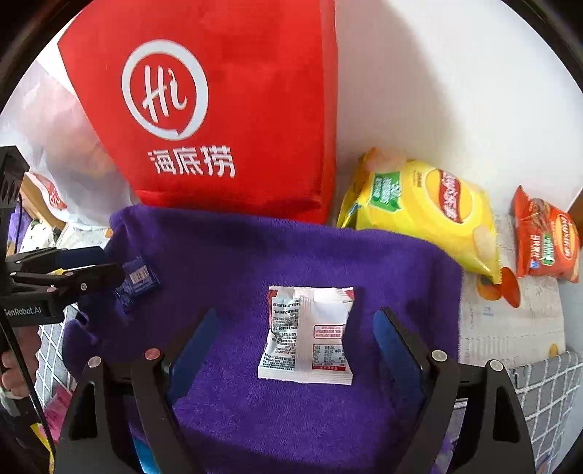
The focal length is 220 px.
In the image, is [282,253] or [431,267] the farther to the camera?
[282,253]

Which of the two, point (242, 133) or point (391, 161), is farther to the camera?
point (391, 161)

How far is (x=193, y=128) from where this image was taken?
131 mm

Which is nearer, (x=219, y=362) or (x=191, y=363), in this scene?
(x=191, y=363)

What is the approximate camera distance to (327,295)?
16.4 cm

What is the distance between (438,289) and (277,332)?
4.87 inches

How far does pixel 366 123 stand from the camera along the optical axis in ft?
0.676

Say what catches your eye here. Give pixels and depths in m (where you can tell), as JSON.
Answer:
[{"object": "orange snack bag", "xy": [547, 241]}, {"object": "towel", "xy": [255, 248], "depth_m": 0.196}, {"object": "yellow chip bag", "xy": [423, 215], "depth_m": 0.175}, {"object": "blue packet", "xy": [139, 281], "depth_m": 0.180}]

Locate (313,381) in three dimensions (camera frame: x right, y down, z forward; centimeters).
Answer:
(1.2, 9.5, 14.0)

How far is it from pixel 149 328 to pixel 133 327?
0.022 meters

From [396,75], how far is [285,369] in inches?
10.73

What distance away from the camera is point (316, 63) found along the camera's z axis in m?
0.080

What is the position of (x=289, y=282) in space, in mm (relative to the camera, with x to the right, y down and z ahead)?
(-5, 28, 184)

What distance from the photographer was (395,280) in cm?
16.4

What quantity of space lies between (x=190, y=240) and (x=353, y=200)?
0.161 m

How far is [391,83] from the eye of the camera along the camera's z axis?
0.529 ft

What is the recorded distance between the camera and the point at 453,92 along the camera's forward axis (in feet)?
0.469

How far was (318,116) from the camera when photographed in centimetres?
10.7
